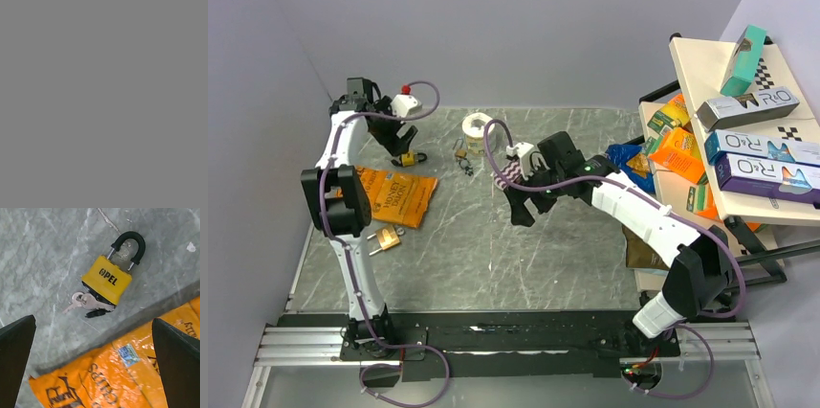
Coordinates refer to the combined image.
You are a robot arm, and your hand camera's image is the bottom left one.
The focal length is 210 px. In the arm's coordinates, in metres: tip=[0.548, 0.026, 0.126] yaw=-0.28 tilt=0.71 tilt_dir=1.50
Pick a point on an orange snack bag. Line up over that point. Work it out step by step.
Orange snack bag: pixel (147, 373)
Going straight down, the gripper lands at: (108, 301)
Offset right in the picture ≈ 0.045 m
Offset up in the picture ≈ -0.084 m
Picture right, in the arm's axes = (cos(yaw), sin(yaw)) = (cos(-0.28), sin(-0.28)) = (0.961, -0.276)
Picture up, in the arm's axes = (-sin(yaw), cos(yaw)) = (0.276, 0.961)
Move = offset right × picture right + offset up × picture up = 0.045 × (0.961, -0.276) + (-0.084) × (0.276, 0.961) = (0.020, -0.093) m
Target = tip + move = (0.548, 0.026) + (0.020, -0.093) = (0.568, -0.067) m
Length of the move = √(0.020² + (-0.093)²) = 0.095 m
Lined up before the move (within 0.02 m)? 0.095 ≥ 0.02, so no
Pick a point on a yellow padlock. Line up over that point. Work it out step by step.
Yellow padlock: pixel (107, 280)
Going straight down, the gripper lands at: (108, 301)
Offset right in the picture ≈ -0.002 m
Offset up in the picture ≈ 0.022 m
Picture right, in the arm's axes = (cos(yaw), sin(yaw)) = (cos(-0.28), sin(-0.28)) = (0.961, -0.276)
Picture up, in the arm's axes = (-sin(yaw), cos(yaw)) = (0.276, 0.961)
Move = offset right × picture right + offset up × picture up = -0.002 × (0.961, -0.276) + 0.022 × (0.276, 0.961) = (0.004, 0.022) m
Target = tip + move = (0.548, 0.026) + (0.004, 0.022) = (0.552, 0.048) m
Length of the move = √(0.004² + 0.022²) = 0.022 m
Lined up before the move (within 0.02 m)? 0.022 ≥ 0.02, so no
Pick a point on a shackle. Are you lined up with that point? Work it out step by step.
Shackle: pixel (128, 244)
Going straight down, the gripper lands at: (108, 301)
Offset right in the picture ≈ 0.017 m
Offset up in the picture ≈ 0.062 m
Picture right, in the arm's axes = (cos(yaw), sin(yaw)) = (cos(-0.28), sin(-0.28)) = (0.961, -0.276)
Picture up, in the arm's axes = (-sin(yaw), cos(yaw)) = (0.276, 0.961)
Move = offset right × picture right + offset up × picture up = 0.017 × (0.961, -0.276) + 0.062 × (0.276, 0.961) = (0.033, 0.055) m
Target = tip + move = (0.548, 0.026) + (0.033, 0.055) = (0.581, 0.081) m
Length of the move = √(0.033² + 0.055²) = 0.064 m
Lined up (within 0.02 m)? 0.064 ≥ 0.02, so no
